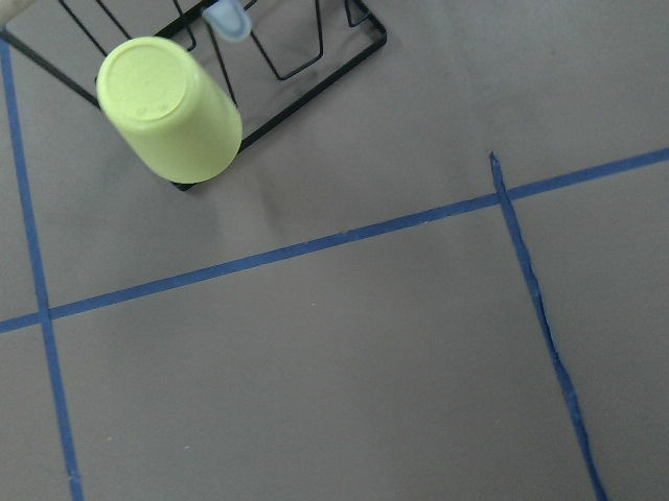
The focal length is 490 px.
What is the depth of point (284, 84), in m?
0.429
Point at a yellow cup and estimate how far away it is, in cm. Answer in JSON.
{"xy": [180, 122], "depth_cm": 27.0}
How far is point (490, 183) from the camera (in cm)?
40.3
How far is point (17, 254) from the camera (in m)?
0.431
